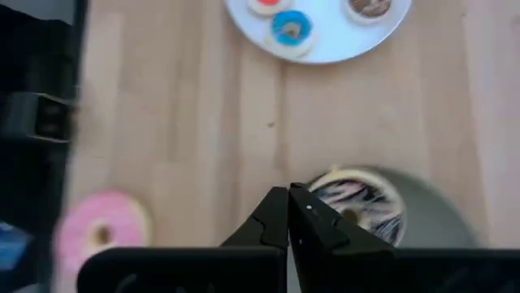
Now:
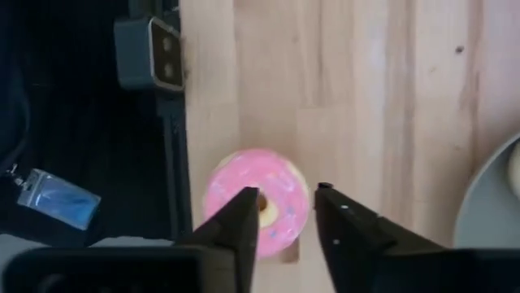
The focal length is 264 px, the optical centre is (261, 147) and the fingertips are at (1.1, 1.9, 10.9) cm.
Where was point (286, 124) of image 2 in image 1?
[144, 175]
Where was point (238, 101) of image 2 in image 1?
[110, 154]
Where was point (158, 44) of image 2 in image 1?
[42, 110]
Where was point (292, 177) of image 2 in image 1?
[131, 214]
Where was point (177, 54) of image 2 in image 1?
[66, 117]
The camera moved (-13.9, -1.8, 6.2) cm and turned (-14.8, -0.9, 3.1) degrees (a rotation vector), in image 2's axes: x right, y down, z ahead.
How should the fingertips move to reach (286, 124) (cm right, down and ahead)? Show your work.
In image 1: (144, 175)
Lens distortion: small
With the camera's turn undone = (144, 175) rotated by (14.8, 0.9, -3.1) degrees = (148, 113)
Parallax in x = 148 - 286 = -138 px
Pixels from centre = 148 - 261 = -113 px
Depth = (focal length · move right - pixels from centre · move ahead) / parallax = (264 · (-13.9) - (-113) · 6.2) / (-138) = (-3669.6 - (-700.6)) / (-138) = -2969 / (-138) = 21.5 cm
Right of the camera = (x - centre x) · depth / focal length = (286 - 261) · 21.5 / 264 = 2.0 cm
Down from the camera = (y - centre y) · depth / focal length = (124 - 147) · 21.5 / 264 = -1.9 cm
From the fingertips = (right, down, depth) - fingertips = (2.0, -1.9, 21.5) - (1.1, 1.9, 10.9) = (0.9, -3.8, 10.6) cm
Between the fingers? no
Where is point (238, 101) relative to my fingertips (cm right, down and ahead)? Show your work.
In image 1: (110, 154)
Lens distortion: small
With the camera's turn undone = (110, 154) rotated by (14.8, 0.9, -3.1) degrees = (111, 93)
Parallax in x = 111 - 238 = -127 px
Pixels from centre = 111 - 261 = -150 px
Depth = (focal length · move right - pixels from centre · move ahead) / parallax = (264 · (-13.9) - (-150) · 6.2) / (-127) = (-3669.6 - (-930)) / (-127) = -2739.6 / (-127) = 21.6 cm
Right of the camera = (x - centre x) · depth / focal length = (238 - 261) · 21.6 / 264 = -1.9 cm
Down from the camera = (y - centre y) · depth / focal length = (101 - 147) · 21.6 / 264 = -3.8 cm
From the fingertips = (right, down, depth) - fingertips = (-1.9, -3.8, 21.6) - (1.1, 1.9, 10.9) = (-3.0, -5.7, 10.7) cm
Between the fingers? no
